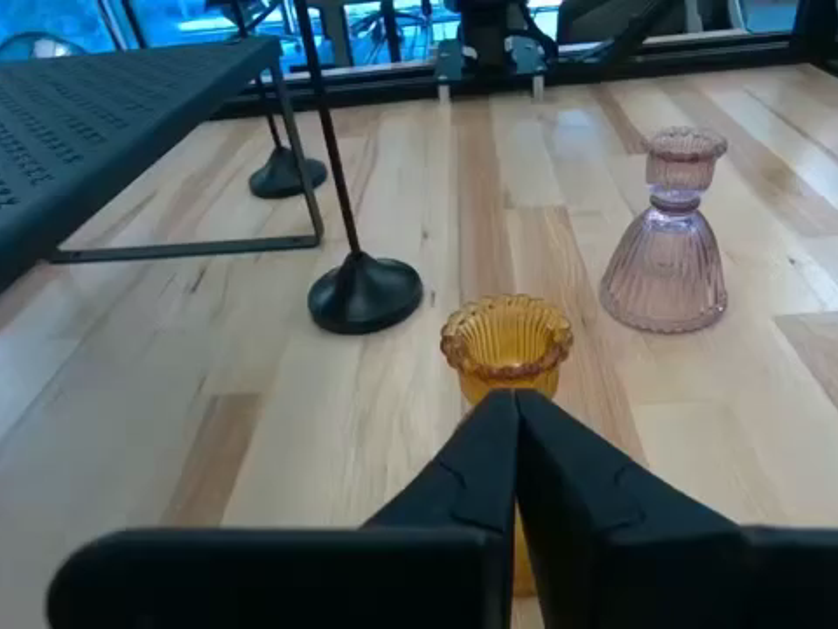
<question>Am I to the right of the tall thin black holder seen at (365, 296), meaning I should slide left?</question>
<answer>Yes.</answer>
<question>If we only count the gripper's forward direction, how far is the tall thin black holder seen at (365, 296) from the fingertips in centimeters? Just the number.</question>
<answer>22.0</answer>
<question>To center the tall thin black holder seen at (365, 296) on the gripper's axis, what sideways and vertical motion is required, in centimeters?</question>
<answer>left 6.9, down 4.4</answer>
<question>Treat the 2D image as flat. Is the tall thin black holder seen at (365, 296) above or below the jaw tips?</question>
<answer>Above.</answer>
